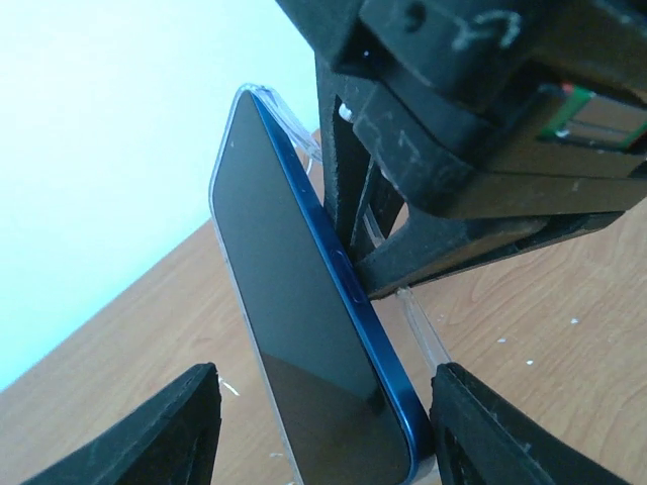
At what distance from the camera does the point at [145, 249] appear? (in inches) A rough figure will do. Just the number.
22
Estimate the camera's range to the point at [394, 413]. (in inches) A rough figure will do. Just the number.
4
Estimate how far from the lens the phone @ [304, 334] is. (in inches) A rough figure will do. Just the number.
5
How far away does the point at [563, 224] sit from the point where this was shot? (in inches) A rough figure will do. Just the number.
3
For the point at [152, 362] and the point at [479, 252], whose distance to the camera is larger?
point at [152, 362]
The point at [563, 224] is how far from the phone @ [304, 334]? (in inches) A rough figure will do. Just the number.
3
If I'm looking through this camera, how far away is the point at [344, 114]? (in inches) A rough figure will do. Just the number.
4
